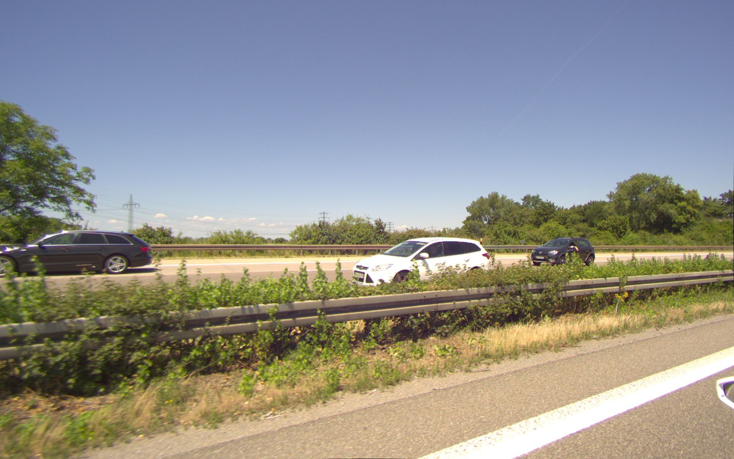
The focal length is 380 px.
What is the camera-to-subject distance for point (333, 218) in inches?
1147

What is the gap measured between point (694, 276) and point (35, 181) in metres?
28.4

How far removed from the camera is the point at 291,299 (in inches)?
173

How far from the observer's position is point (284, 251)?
82.5 feet

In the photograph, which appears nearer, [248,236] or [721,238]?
[248,236]

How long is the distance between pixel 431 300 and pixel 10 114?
22624mm

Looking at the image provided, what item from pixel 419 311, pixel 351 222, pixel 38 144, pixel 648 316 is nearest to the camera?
pixel 419 311

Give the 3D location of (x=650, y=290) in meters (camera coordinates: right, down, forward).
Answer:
(6.68, 1.33, 8.95)

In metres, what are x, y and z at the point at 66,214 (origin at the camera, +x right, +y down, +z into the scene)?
(-17.94, -1.04, 22.26)

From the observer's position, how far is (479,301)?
5.97 metres

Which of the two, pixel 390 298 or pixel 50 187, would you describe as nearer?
pixel 390 298

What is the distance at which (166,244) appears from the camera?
45.1 ft

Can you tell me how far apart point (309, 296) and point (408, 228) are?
1106 inches

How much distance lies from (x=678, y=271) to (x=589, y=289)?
12.8 ft

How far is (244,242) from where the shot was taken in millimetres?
21876

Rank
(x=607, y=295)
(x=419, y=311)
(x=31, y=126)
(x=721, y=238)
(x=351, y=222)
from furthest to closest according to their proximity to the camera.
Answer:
(x=721, y=238) → (x=351, y=222) → (x=31, y=126) → (x=607, y=295) → (x=419, y=311)

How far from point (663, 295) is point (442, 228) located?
85.3 feet

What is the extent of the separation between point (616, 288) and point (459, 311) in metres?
4.72

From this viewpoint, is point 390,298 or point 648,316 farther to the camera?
point 648,316

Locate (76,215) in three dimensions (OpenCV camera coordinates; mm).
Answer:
(-16857, -911, 21602)

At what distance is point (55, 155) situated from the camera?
2021cm

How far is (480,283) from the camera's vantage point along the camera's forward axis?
598cm

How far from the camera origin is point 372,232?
29789mm
